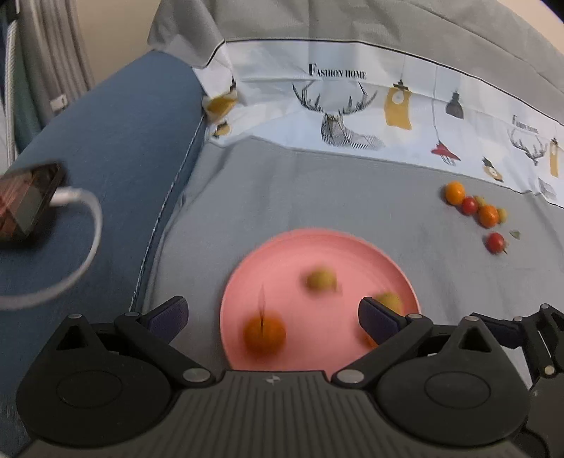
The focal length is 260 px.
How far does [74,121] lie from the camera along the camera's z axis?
21.4 cm

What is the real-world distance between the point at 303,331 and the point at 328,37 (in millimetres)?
535

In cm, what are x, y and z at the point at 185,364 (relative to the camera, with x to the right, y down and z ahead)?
(-2.5, 3.6, 6.5)

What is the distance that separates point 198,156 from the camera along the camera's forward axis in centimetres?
41.3

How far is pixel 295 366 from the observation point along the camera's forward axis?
0.723 ft

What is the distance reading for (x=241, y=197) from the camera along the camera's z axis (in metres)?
0.346

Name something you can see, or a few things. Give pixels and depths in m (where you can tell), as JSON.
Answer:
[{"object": "pink plate", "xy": [317, 247], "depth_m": 0.292}, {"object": "printed cloth", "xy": [353, 106], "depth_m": 0.494}, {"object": "white cable", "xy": [96, 224]}]

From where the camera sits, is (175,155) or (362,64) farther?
(362,64)

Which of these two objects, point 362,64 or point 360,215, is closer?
point 360,215

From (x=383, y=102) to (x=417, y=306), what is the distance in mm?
456

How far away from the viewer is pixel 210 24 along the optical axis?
0.369 metres

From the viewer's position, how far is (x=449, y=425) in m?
0.036

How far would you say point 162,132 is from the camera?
28.9 cm

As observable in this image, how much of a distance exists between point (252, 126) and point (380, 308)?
1.432 feet

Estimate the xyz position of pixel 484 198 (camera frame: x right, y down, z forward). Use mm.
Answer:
(400, -72, 381)

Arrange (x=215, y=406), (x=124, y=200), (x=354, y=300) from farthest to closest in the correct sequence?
(x=354, y=300) → (x=124, y=200) → (x=215, y=406)

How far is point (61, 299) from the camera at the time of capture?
0.127m

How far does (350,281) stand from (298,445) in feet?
0.813
